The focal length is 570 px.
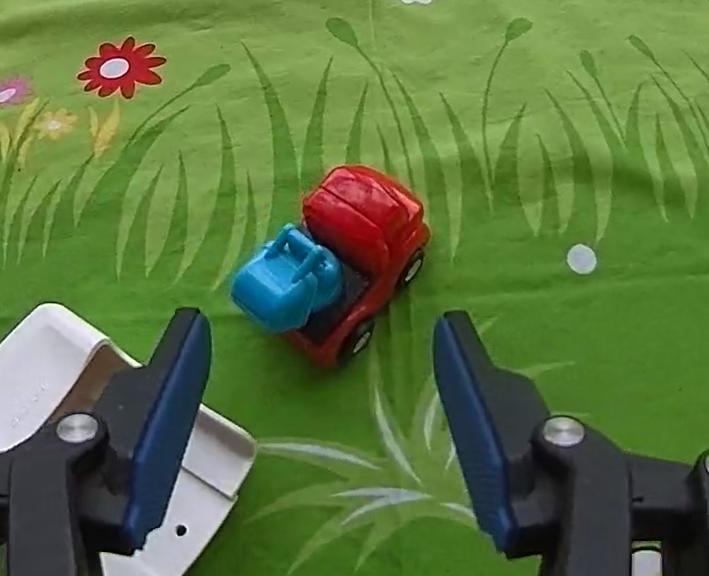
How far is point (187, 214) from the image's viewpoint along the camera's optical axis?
18.5 cm

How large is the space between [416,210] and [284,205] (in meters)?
0.05

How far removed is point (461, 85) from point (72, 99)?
0.16 metres

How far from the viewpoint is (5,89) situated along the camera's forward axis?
8.23 inches

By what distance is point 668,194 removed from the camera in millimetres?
175

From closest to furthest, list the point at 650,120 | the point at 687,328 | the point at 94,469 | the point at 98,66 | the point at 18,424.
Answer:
the point at 94,469 → the point at 18,424 → the point at 687,328 → the point at 650,120 → the point at 98,66

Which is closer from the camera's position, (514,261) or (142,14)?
(514,261)

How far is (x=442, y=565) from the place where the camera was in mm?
148

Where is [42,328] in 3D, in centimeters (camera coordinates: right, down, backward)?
(-8.9, 1.5, -14.6)

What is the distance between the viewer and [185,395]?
4.22 inches

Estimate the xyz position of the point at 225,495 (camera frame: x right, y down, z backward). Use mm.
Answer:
(-33, 56, -142)

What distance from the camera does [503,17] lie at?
201 millimetres

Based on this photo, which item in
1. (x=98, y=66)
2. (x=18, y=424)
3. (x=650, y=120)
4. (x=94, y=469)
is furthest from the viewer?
(x=98, y=66)

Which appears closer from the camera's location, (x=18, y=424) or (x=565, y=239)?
(x=18, y=424)

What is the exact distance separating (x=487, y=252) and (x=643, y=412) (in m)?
0.07

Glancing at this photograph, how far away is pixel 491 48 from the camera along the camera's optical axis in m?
0.20

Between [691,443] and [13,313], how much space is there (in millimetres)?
229

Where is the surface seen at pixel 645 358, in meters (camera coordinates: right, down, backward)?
(0.090, 0.026, -0.160)

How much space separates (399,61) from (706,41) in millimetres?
139

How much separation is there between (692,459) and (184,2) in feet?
0.86

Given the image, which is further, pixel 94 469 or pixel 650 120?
pixel 650 120

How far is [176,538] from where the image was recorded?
0.14 metres

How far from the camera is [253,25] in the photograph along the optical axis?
20.9 centimetres
